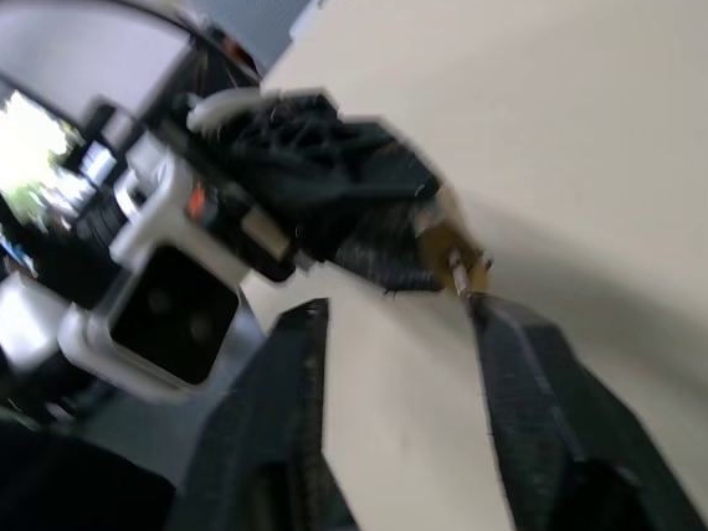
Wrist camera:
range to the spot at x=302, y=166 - 13.9 centimetres
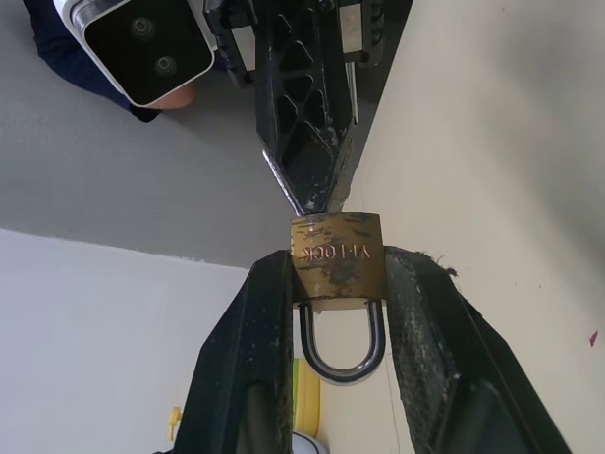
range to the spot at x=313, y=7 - 11.9 centimetres
